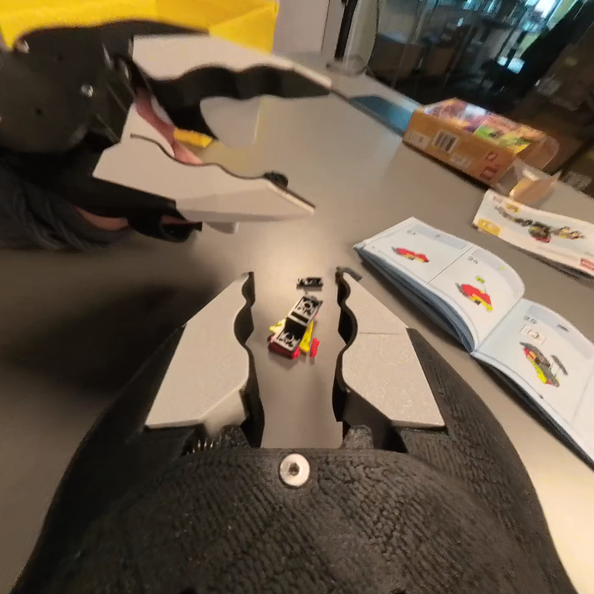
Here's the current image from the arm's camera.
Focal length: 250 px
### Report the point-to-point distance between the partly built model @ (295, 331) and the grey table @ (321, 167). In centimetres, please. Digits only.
25.1

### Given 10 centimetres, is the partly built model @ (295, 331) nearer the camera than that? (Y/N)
N

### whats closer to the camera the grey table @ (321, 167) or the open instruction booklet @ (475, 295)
open instruction booklet

